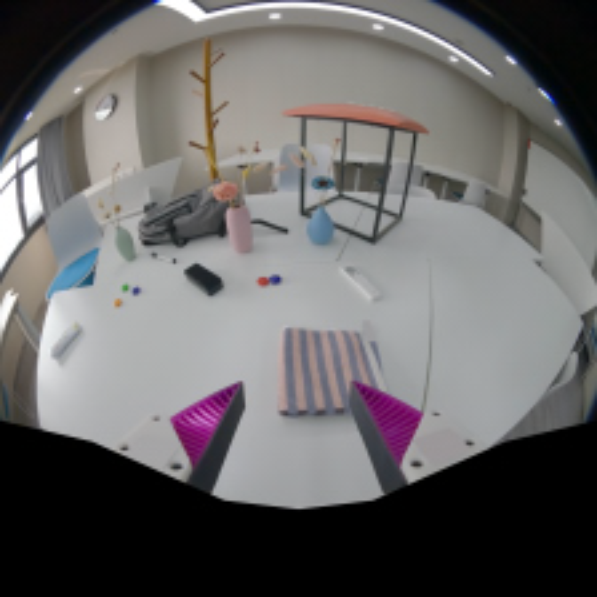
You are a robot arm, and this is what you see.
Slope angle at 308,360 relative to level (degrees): 3
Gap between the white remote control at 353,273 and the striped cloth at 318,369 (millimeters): 118
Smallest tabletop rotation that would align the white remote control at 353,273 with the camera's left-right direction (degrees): 62
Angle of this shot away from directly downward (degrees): 46
